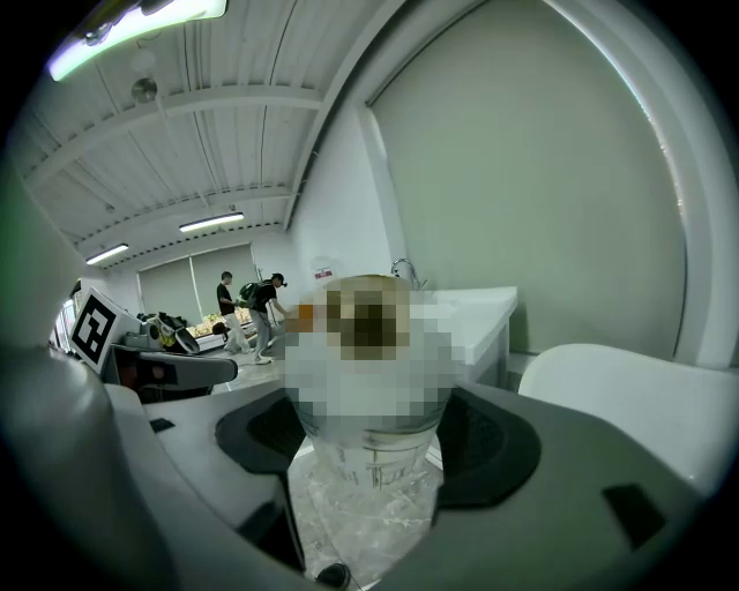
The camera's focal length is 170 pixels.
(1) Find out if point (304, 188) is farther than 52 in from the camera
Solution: Yes
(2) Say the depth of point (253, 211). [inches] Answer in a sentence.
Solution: The estimated depth of point (253, 211) from the camera is 135.9 in.
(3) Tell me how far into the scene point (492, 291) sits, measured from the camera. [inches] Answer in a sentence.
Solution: In camera coordinates, point (492, 291) has a depth of 28.7 in.
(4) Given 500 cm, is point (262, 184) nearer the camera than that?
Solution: Yes
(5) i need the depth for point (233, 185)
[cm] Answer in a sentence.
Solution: Point (233, 185) appears at a camera distance of 227.5 cm.
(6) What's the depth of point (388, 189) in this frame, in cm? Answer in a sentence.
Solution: Along the camera's viewing axis, point (388, 189) is 126.7 cm out.
